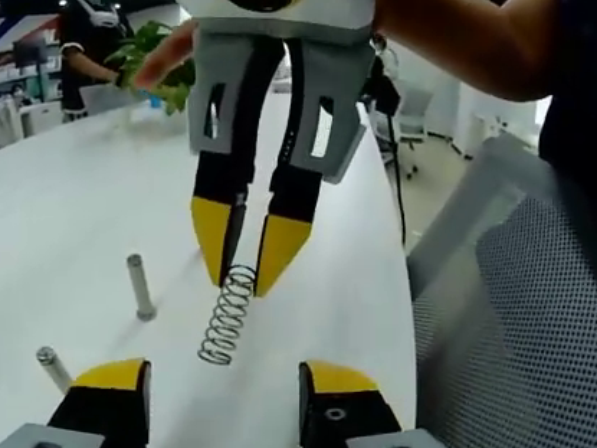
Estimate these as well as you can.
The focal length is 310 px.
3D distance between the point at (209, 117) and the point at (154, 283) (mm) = 181
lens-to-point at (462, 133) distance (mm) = 4149
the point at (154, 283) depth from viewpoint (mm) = 249
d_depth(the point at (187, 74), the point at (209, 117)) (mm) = 529
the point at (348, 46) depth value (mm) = 116
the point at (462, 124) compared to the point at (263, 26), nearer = point at (263, 26)
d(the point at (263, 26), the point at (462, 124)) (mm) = 5045
